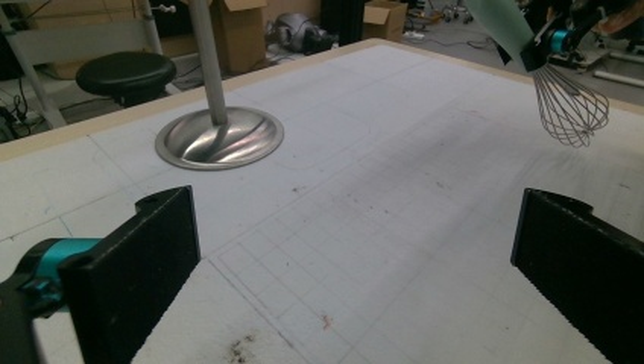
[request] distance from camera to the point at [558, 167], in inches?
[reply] 14.6 inches or so.
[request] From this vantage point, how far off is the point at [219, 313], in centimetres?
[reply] It's about 21.8 centimetres away.
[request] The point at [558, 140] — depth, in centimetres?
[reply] It's roughly 41.9 centimetres from the lens.
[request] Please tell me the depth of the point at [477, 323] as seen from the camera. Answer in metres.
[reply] The depth is 0.219 metres.
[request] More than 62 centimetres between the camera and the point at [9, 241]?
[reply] No.
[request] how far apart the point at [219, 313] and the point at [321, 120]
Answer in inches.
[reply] The distance is about 11.2 inches.
